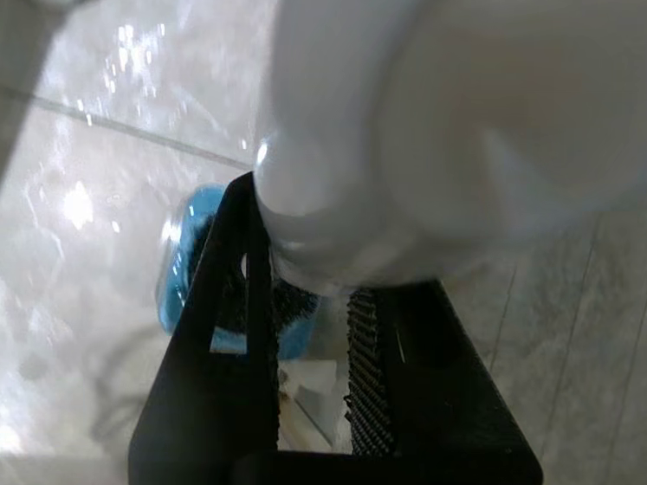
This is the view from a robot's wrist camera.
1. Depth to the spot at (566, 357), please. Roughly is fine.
approx. 64 cm
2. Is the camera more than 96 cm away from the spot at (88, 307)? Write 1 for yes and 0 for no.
0
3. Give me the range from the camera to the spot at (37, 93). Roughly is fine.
approx. 47 cm
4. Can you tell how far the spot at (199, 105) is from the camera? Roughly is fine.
approx. 52 cm
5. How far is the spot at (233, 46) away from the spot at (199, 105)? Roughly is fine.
approx. 7 cm
